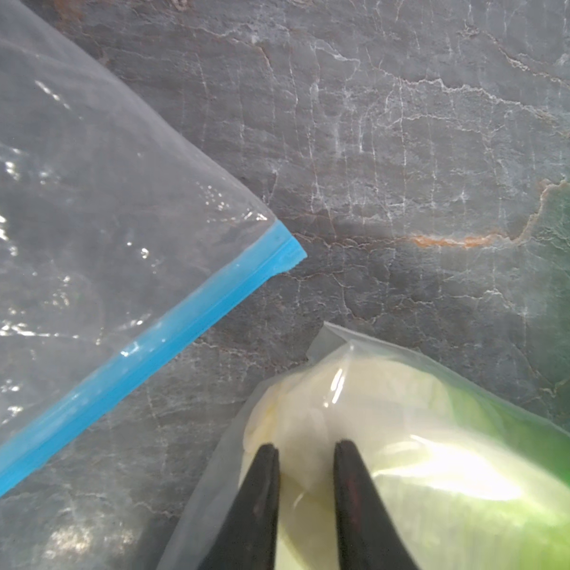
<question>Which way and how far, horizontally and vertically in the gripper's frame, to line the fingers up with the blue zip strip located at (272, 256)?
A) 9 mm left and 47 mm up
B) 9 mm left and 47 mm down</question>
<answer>A) 9 mm left and 47 mm up</answer>
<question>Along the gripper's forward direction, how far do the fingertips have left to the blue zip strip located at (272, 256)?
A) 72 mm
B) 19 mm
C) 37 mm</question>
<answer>C) 37 mm</answer>
